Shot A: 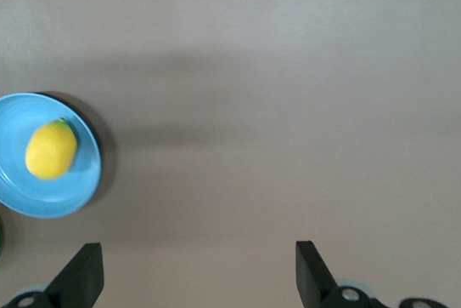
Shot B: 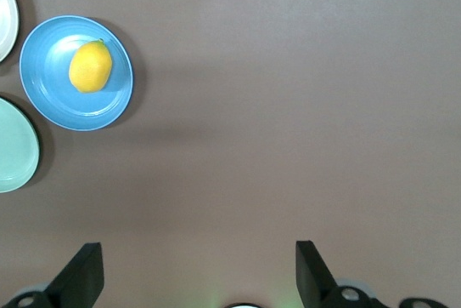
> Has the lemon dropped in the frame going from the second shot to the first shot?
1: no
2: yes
2: yes
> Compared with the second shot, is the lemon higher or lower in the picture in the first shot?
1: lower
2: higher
1: lower
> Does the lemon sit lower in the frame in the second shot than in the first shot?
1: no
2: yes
1: no
